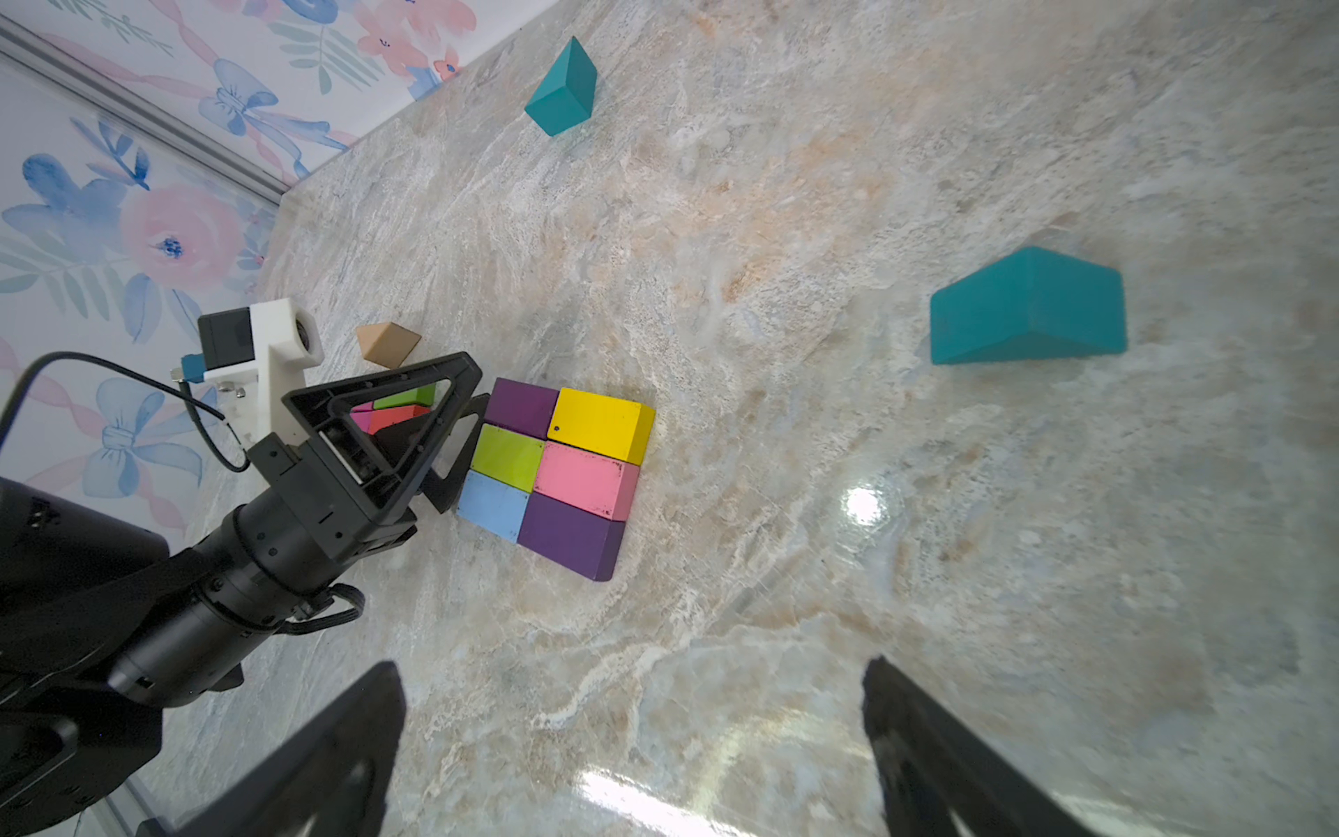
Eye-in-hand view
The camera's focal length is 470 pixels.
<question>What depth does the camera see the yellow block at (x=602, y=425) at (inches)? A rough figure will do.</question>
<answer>10 in</answer>
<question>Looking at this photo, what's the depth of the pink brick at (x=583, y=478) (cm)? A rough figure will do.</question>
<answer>26 cm</answer>
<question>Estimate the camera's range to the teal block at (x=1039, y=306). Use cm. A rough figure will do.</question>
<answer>16 cm</answer>
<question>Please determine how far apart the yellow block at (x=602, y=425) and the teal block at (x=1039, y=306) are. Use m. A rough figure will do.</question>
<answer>0.19 m</answer>
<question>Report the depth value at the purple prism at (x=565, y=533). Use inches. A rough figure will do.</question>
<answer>10 in</answer>
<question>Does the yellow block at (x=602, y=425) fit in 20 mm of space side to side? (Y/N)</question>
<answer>N</answer>
